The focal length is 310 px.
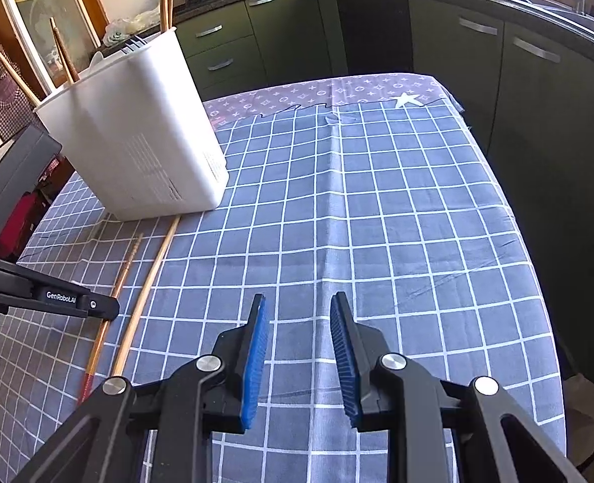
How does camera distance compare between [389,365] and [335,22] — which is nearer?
[389,365]

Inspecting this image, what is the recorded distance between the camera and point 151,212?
28.3cm

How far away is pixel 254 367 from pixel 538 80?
2.404 feet

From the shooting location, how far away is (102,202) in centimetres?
27.5

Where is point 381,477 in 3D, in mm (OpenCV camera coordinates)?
(44, 124, 123)

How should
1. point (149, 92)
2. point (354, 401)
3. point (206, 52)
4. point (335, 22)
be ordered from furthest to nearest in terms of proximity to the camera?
point (206, 52) → point (335, 22) → point (149, 92) → point (354, 401)

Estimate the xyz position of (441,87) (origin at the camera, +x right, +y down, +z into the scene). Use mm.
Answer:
(196, -206, 348)

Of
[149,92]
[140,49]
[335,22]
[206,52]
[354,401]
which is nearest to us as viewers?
[354,401]

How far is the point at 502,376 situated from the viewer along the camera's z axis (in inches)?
5.44

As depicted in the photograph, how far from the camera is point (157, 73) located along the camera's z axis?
171 mm

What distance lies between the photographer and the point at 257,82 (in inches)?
65.79

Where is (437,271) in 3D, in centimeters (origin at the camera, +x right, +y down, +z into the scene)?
(9.4, 2.0, 19.2)

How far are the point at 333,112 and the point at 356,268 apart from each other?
0.209m

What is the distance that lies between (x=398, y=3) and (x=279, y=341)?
1082 millimetres

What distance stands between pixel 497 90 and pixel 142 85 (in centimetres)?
78.1

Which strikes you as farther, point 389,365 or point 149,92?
point 149,92

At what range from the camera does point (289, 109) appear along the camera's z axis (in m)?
0.367

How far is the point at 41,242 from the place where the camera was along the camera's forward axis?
32.8cm

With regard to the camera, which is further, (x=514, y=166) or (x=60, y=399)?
(x=514, y=166)

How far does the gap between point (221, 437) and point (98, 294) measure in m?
0.138

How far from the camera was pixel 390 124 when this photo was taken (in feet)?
0.997

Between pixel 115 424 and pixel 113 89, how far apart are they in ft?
0.685

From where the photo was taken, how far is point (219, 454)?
0.147 m
